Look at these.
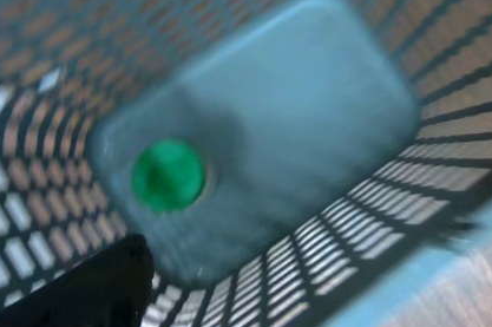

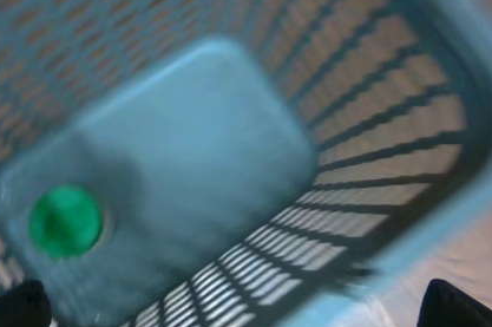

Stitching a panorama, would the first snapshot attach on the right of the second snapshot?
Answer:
No
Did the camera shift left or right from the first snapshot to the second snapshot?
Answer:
Right
